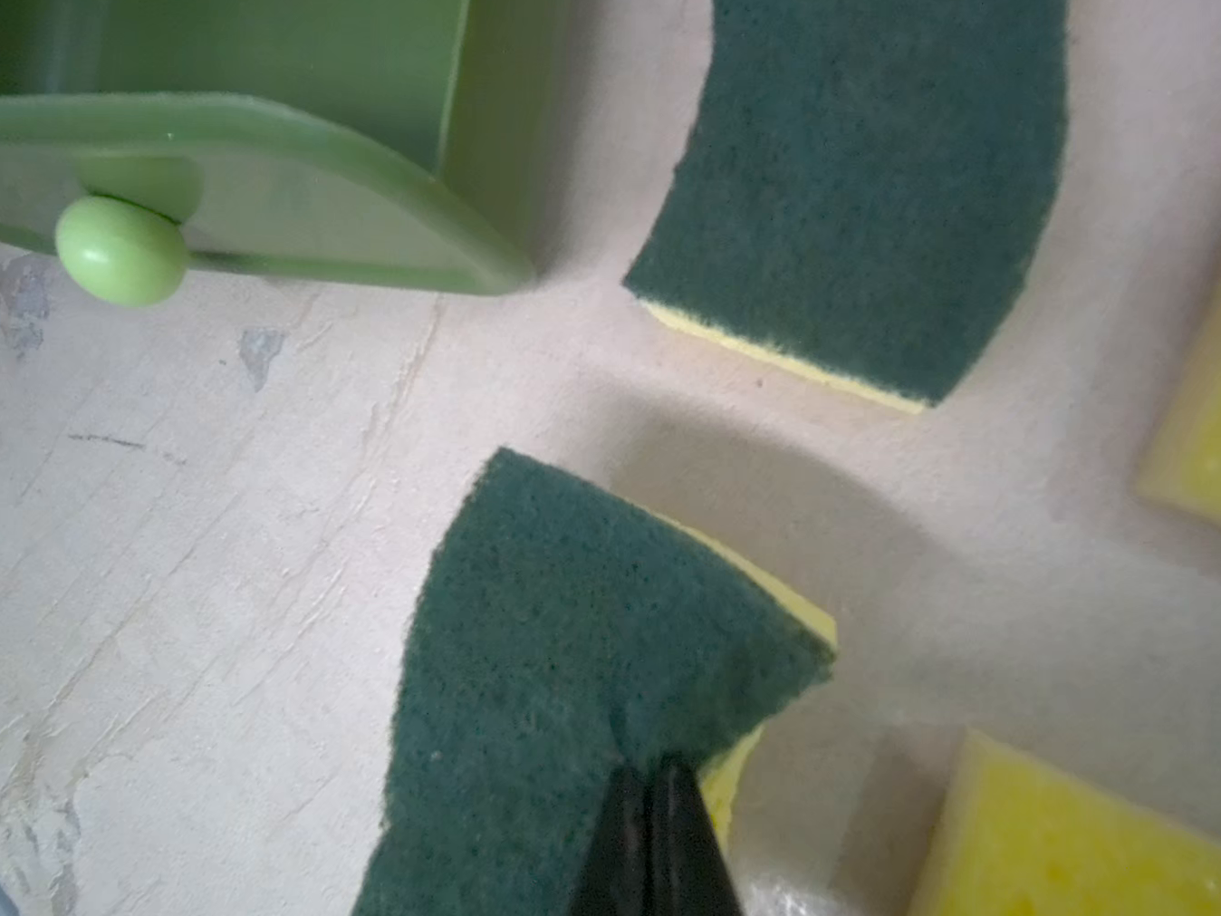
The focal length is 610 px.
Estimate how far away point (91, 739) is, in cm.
18.5
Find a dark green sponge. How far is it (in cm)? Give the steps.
Location: (850, 222)
Opposite edges: (705, 88), (1057, 182)
Size in pixels = √((1057 - 705)² + (182 - 88)²) = 364 px
Actual size ≈ 6.6 cm
Depth = focal length × actual size / size in pixels = 610 × 6.6 / 364 = 11.1 cm
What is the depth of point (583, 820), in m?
0.099
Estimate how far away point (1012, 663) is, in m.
0.118
